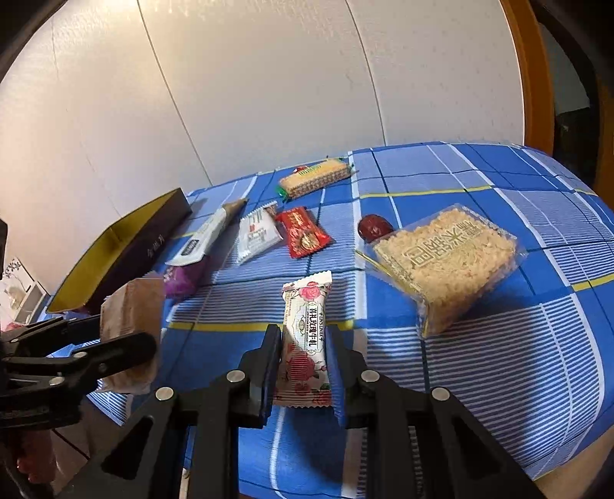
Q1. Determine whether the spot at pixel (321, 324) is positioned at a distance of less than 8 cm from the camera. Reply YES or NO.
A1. NO.

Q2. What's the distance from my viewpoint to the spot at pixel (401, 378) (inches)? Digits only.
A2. 4

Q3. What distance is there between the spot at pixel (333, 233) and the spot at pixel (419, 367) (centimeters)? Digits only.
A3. 15

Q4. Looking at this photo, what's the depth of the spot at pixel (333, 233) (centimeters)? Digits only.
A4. 22

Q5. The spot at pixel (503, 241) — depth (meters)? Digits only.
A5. 0.12

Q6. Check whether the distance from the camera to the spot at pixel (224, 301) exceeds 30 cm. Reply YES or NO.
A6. NO.

